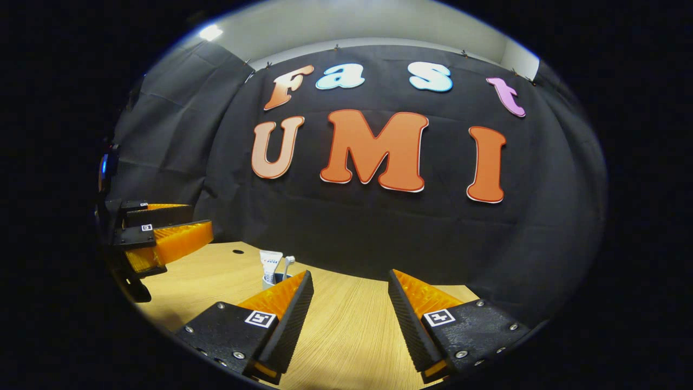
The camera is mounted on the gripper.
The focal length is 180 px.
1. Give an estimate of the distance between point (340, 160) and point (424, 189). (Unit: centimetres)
That's roughly 29.0 cm.
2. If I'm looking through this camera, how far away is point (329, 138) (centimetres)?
Estimated at 57.1 cm.
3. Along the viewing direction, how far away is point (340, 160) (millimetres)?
Roughly 560 mm from the viewpoint.
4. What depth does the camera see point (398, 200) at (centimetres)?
About 51.1 cm.
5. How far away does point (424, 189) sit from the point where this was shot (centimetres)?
48.4 cm, roughly.
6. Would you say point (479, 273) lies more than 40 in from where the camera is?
No.
